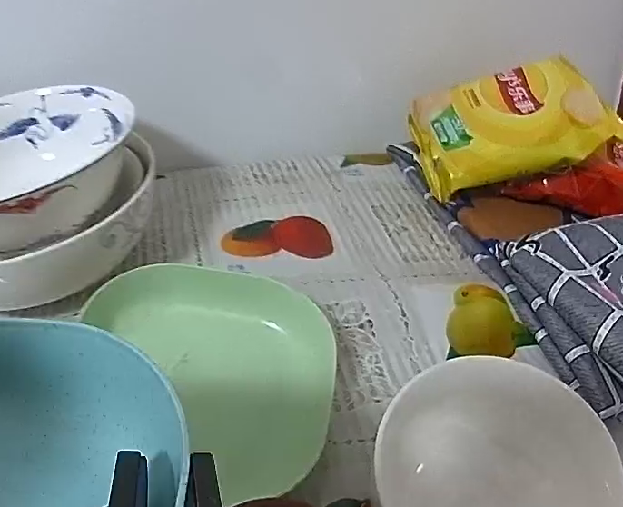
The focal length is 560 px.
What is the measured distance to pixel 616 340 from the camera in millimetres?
292

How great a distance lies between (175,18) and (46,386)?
1.222ft

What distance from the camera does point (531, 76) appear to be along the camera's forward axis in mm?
442

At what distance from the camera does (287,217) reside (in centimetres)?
44.4

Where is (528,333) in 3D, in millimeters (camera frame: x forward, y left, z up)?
(365, -152, -49)

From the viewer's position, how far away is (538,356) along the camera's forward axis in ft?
1.151

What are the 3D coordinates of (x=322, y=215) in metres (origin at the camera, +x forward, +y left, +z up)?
(0.449, -0.010, 0.030)

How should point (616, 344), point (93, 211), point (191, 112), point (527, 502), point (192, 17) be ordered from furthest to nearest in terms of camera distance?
point (191, 112), point (192, 17), point (93, 211), point (616, 344), point (527, 502)

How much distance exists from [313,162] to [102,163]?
244mm

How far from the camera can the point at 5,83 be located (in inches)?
16.01

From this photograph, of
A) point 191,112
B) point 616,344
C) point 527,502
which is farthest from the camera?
point 191,112

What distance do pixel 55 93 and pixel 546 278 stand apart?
383 millimetres

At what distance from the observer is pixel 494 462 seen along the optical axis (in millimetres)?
269

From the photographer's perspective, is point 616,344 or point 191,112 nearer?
point 616,344

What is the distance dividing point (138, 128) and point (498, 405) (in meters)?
0.372

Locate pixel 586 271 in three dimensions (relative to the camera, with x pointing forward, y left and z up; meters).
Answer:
(0.355, -0.192, -0.006)

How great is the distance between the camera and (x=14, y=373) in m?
0.143

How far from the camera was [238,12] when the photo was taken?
17.45 inches

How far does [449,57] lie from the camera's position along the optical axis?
52.5 centimetres

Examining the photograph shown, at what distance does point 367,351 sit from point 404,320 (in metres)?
0.036

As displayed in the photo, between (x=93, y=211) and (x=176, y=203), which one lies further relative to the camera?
(x=176, y=203)

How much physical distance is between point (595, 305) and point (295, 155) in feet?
1.018
